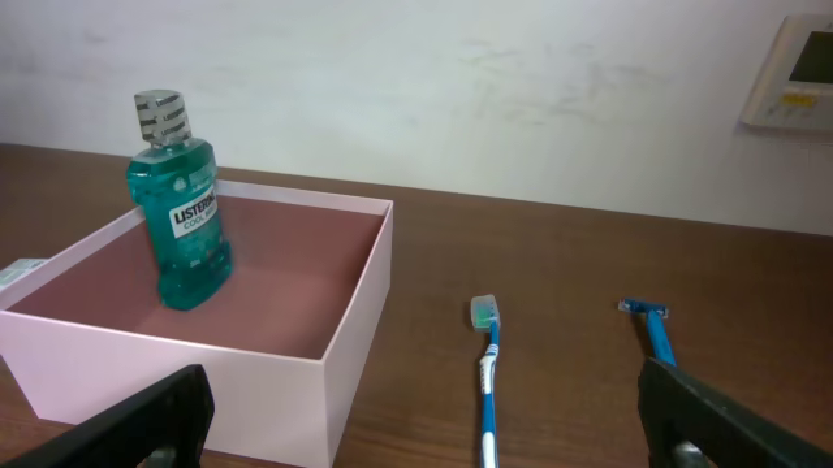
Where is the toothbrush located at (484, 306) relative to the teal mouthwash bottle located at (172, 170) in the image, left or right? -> right
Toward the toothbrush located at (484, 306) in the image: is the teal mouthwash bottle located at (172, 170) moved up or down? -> down
